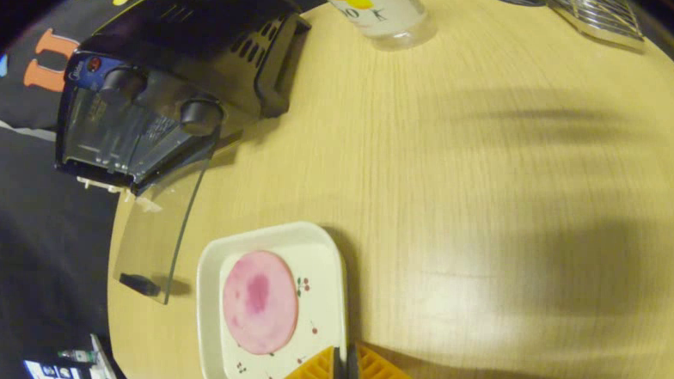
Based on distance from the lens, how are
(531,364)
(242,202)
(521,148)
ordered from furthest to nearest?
(242,202) → (521,148) → (531,364)

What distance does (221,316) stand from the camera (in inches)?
7.44

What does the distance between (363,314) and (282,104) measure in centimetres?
20.7

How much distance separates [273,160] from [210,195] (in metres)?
0.09

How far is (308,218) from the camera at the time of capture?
181 mm

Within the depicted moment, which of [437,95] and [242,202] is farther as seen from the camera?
[242,202]

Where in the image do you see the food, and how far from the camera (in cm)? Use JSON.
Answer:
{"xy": [259, 302], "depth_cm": 16.5}

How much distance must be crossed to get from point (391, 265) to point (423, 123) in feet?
0.32

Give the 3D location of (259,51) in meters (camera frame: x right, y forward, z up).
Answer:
(-0.077, 0.240, 0.163)

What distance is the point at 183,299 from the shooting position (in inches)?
9.42

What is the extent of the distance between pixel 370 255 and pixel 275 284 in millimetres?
66

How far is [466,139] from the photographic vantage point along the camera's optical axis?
14.1 centimetres

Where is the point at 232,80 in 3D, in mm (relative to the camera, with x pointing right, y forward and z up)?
(-89, 212, 113)

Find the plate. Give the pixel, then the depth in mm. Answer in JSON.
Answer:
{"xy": [315, 258], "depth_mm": 158}

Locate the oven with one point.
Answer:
(176, 73)

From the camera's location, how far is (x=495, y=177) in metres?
0.12

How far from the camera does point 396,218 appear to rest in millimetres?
147

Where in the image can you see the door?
(159, 228)

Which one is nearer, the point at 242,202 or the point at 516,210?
the point at 516,210

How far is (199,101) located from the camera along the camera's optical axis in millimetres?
200

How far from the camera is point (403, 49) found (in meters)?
0.19
